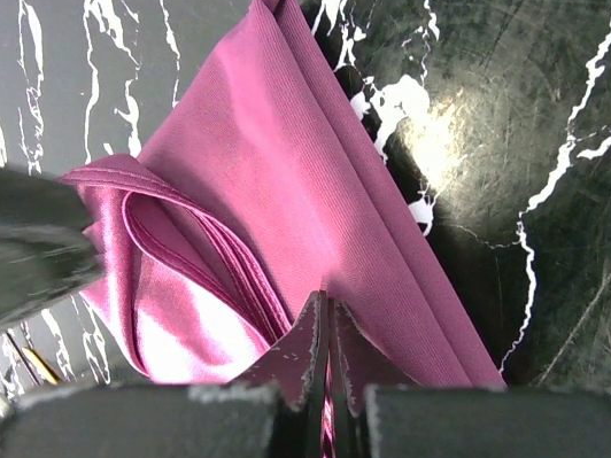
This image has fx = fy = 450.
1. For the folded napkin at (x=271, y=176) and point (x=582, y=169), whose distance to the camera is larger?
[A] point (x=582, y=169) [B] the folded napkin at (x=271, y=176)
[B]
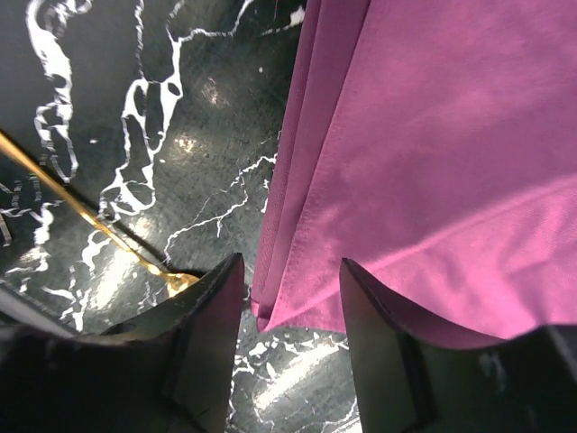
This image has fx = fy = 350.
2. For point (x=261, y=36) and the spoon at (x=90, y=217), whose distance to the camera is larger?
[A] the spoon at (x=90, y=217) [B] point (x=261, y=36)
[A]
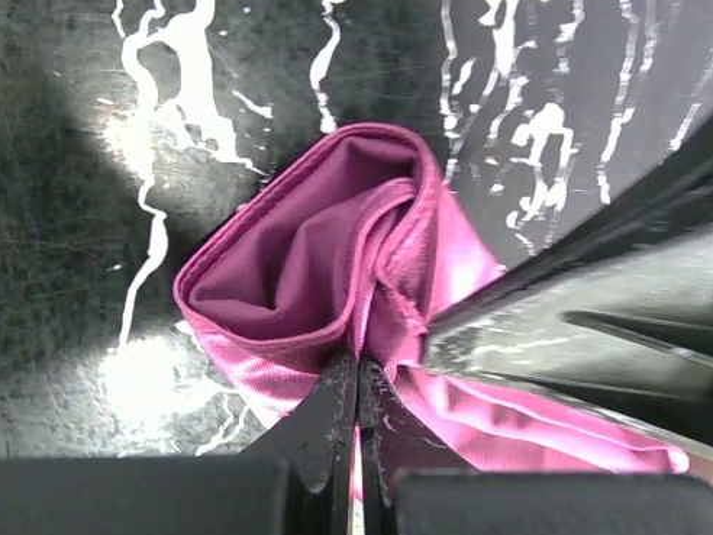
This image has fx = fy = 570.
3. For point (x=641, y=64) and point (x=226, y=187), whose distance to the camera is larger?
[A] point (x=226, y=187) [B] point (x=641, y=64)
[B]
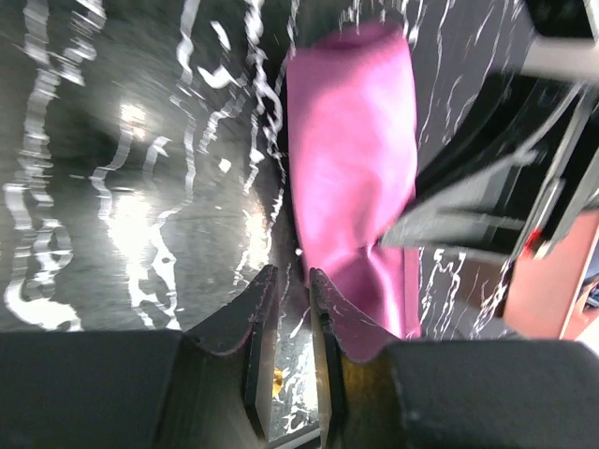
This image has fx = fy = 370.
4. For point (x=178, y=208) and point (x=144, y=405), whose distance to the camera is larger?
[A] point (x=178, y=208) [B] point (x=144, y=405)
[A]
